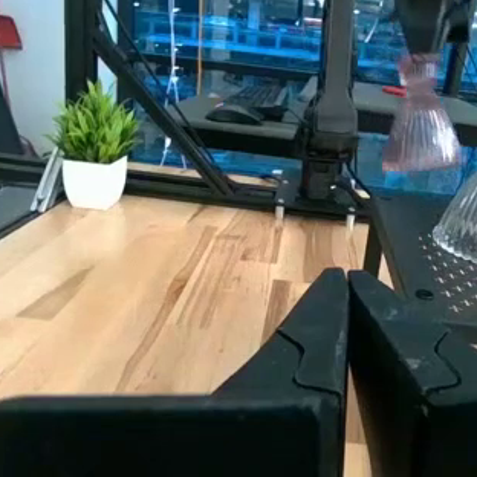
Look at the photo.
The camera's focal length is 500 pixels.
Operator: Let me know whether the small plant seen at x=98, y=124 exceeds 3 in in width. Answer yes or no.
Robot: Yes
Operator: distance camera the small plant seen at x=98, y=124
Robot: 66.3 cm
